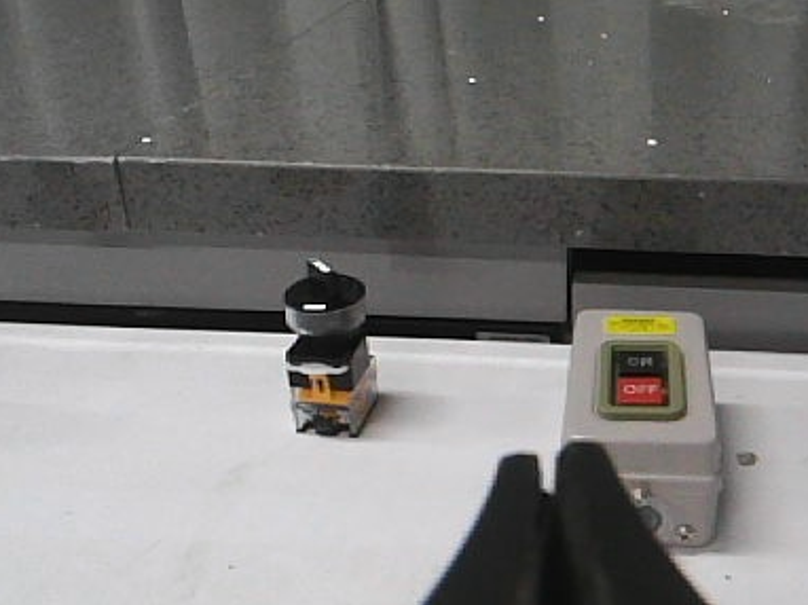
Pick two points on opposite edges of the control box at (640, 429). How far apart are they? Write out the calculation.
Physical size ≈ 5.5 cm
Edge pixels: (563, 429), (715, 429)
Apparent size = 715 − 563 = 152 px
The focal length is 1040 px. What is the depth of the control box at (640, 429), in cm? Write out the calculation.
Depth = focal length × physical size ÷ apparent size = 1040 × 5.5 ÷ 152 = 37.6 cm
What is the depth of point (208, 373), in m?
0.509
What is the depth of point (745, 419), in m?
0.471
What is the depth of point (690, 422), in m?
0.383
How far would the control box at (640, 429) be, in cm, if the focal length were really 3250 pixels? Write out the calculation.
Depth = focal length × physical size ÷ apparent size = 3250 × 5.5 ÷ 152 = 117.6 cm
